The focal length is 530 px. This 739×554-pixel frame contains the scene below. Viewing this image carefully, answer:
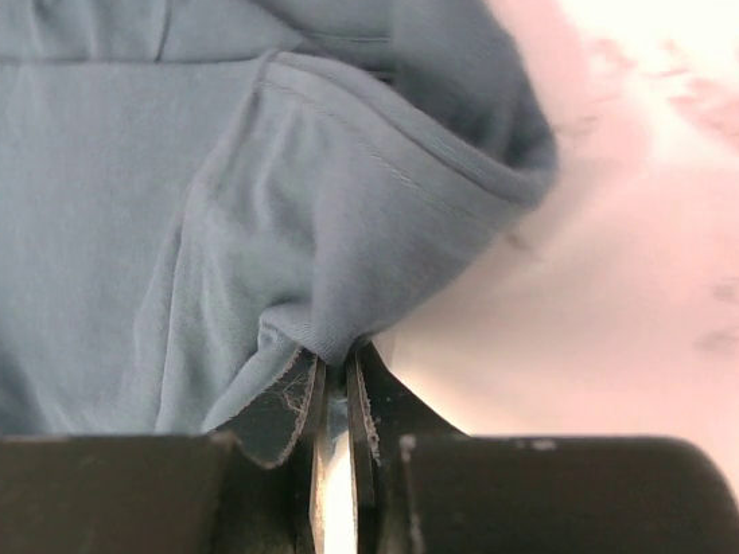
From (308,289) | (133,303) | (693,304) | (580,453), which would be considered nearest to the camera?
(580,453)

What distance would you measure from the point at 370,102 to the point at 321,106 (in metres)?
0.016

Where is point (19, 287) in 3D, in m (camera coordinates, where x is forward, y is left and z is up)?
(0.233, 0.161, -0.005)

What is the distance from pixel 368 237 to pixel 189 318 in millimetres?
78

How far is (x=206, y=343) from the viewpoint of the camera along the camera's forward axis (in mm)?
181

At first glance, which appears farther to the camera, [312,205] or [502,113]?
[312,205]

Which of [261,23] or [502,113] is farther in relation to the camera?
[261,23]

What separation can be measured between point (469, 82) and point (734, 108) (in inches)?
2.33

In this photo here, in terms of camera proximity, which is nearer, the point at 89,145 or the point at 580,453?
the point at 580,453

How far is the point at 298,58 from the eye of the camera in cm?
15.6

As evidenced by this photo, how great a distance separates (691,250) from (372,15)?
0.103m

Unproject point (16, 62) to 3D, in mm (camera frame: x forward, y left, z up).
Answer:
(215, 152, 92)

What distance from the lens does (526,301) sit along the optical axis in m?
0.138

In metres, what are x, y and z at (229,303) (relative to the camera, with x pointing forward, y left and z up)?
(0.171, 0.046, -0.009)

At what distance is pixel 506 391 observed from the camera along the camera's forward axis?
14.2 centimetres

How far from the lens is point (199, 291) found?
0.586 ft

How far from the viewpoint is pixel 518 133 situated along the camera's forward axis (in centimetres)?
13.4

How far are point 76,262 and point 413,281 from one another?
0.151 m

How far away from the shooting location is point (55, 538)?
0.030 meters

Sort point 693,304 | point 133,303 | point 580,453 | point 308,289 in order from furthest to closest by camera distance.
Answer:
point 133,303, point 308,289, point 693,304, point 580,453

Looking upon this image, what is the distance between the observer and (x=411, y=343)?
15.1cm

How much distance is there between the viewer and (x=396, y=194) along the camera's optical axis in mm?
142
